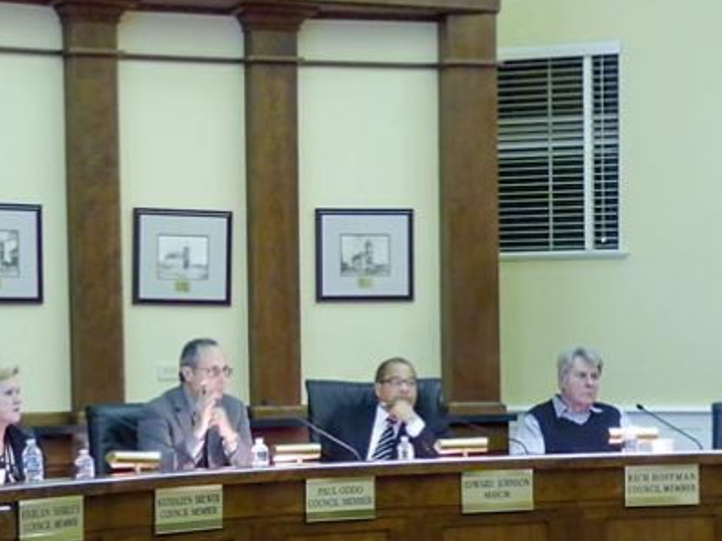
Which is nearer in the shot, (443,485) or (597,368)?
(443,485)

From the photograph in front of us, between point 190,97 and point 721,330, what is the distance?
2.91 meters

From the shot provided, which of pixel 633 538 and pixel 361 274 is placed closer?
pixel 633 538

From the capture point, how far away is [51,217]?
26.1ft

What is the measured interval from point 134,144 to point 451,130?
4.76 ft

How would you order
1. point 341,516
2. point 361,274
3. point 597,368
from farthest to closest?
point 361,274 > point 597,368 > point 341,516

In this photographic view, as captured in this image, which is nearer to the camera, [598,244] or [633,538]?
[633,538]

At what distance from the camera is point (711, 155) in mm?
9301

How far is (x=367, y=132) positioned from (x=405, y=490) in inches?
116

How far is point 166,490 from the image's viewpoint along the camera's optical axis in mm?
5388

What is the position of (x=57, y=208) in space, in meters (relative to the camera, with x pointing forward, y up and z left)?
(7.97, 0.27, 1.30)

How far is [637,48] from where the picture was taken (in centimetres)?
942

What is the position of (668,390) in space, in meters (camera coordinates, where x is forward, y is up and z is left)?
(9.34, -0.60, -1.52)

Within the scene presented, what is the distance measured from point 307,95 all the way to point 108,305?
1.34 metres

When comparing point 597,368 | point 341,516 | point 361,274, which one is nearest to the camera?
point 341,516

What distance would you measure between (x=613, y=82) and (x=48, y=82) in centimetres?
300

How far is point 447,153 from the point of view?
853cm

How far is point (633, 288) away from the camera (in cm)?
941

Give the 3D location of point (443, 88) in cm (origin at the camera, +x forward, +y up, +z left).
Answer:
(855, 82, -37)

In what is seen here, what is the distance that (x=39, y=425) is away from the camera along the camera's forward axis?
308 inches

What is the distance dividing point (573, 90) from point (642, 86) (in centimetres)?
34

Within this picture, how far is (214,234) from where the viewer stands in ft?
27.1

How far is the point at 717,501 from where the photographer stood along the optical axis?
6.15 metres
